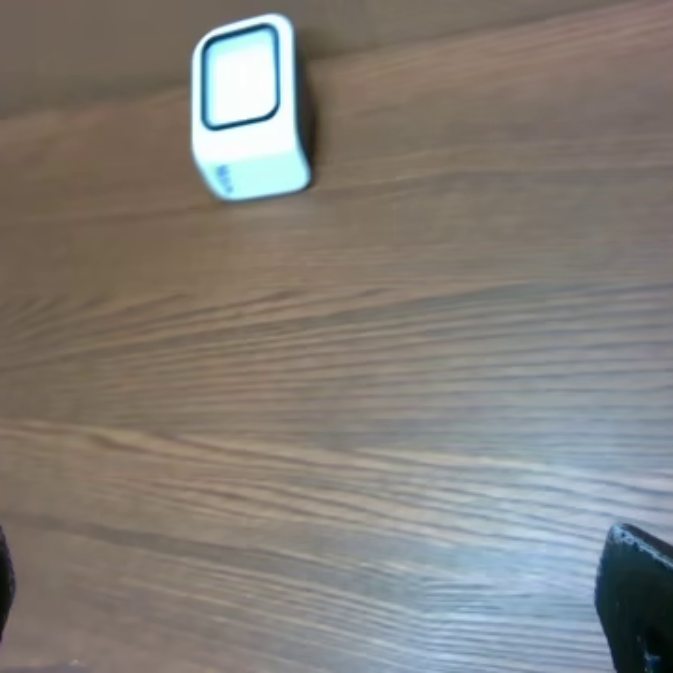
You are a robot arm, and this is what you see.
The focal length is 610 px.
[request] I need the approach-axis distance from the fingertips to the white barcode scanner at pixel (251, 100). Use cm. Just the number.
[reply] 44.2
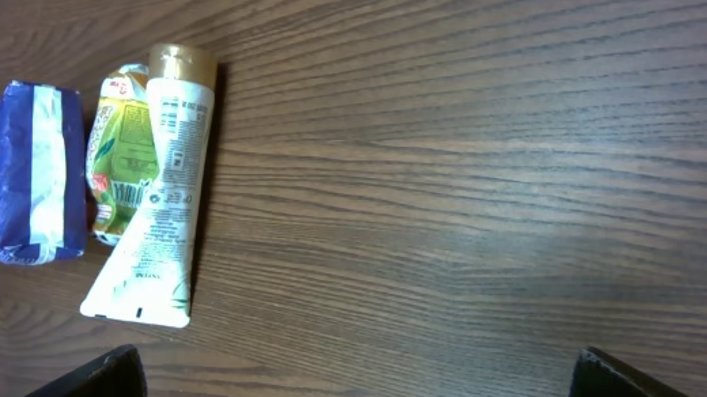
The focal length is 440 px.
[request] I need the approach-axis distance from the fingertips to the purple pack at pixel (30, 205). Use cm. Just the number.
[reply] 21.4
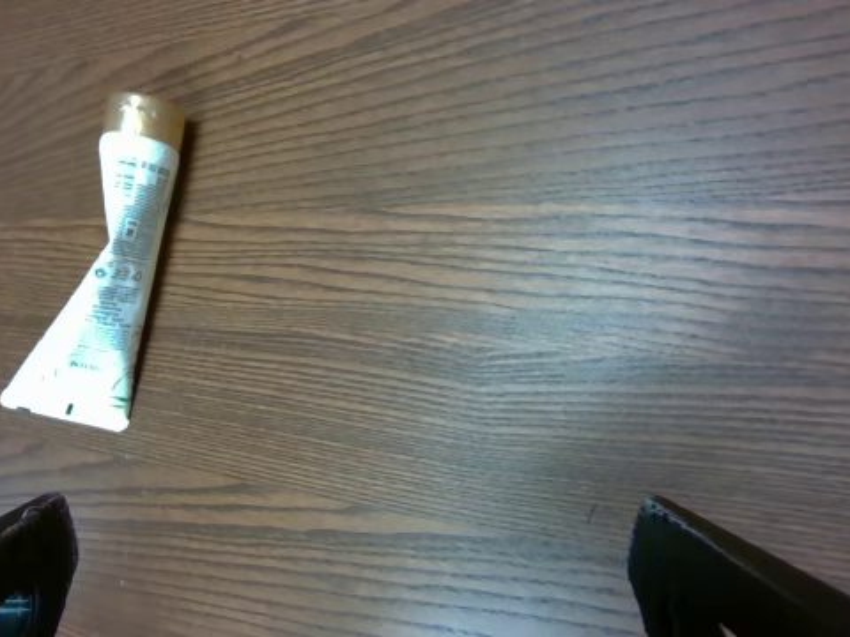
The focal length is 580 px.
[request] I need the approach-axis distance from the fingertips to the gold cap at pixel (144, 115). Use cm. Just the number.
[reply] 28.4
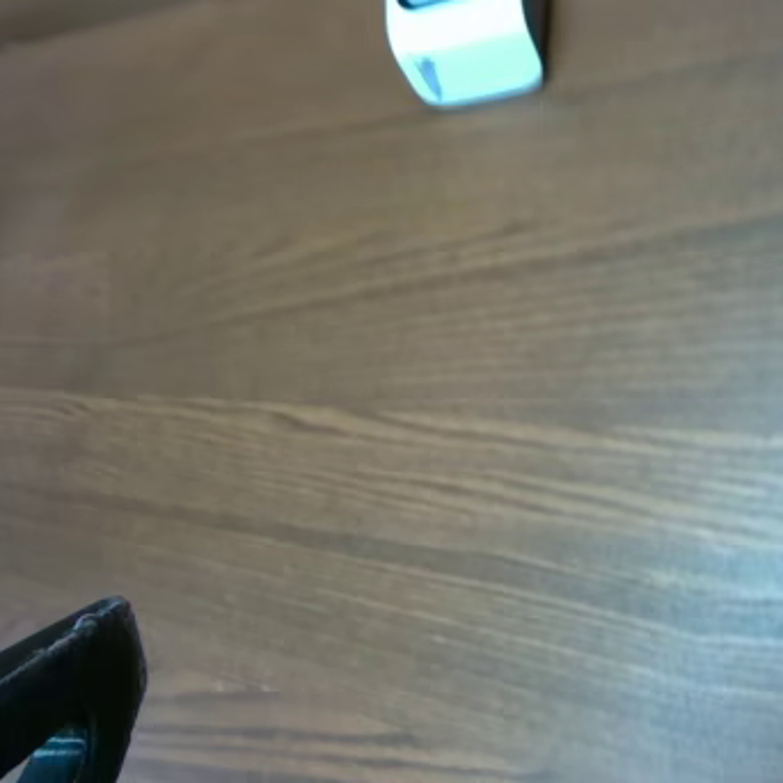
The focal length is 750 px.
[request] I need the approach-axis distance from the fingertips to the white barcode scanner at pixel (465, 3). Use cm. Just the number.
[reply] 40.9
